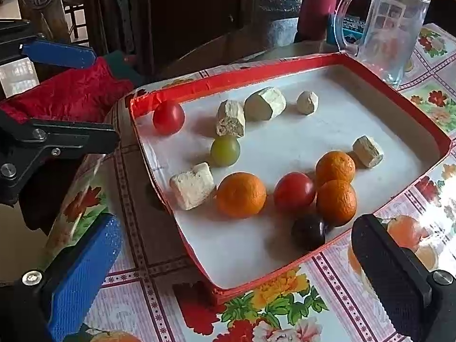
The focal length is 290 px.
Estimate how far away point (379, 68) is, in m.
0.373
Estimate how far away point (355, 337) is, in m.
0.153
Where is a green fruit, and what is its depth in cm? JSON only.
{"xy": [226, 150], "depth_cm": 24.5}
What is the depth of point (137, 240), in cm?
20.0
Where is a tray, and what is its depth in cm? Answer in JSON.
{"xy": [236, 255], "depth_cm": 19.8}
